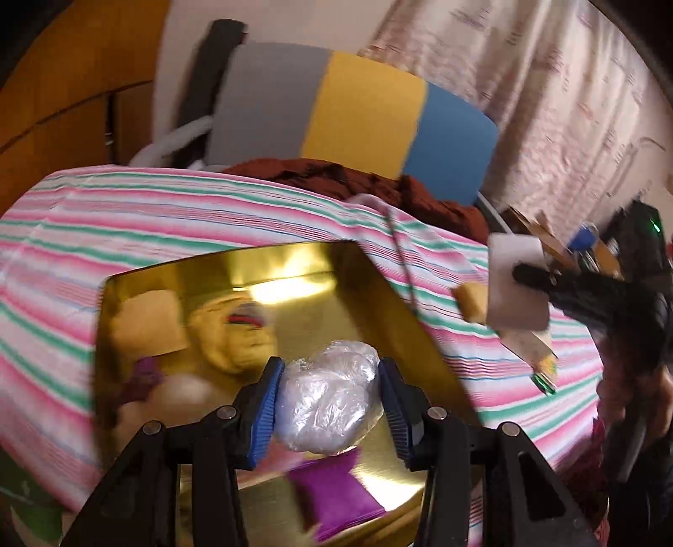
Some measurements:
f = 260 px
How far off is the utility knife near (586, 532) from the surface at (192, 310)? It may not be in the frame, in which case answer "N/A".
N/A
Tell me the distance from the viewpoint to the surface at (218, 99).
Its depth is about 70 centimeters.
More than 160 centimeters between the camera and the surface at (393, 128)?
no
Locate the open gold tin with one point. It may not be in the frame, in which case answer "N/A".
(378, 294)
